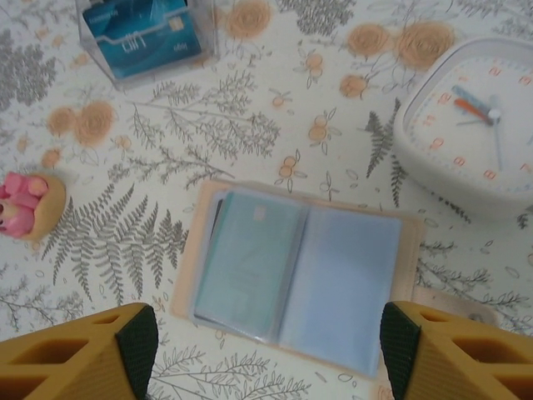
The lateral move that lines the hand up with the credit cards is 1.5 cm to the left.
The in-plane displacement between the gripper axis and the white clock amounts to 11.6 cm to the right and 2.8 cm up.
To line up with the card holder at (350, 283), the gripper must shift right.
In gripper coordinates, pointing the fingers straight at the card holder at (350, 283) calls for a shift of 5.3 cm to the right and 7.0 cm down.
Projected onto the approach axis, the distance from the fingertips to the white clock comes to 11.7 cm.
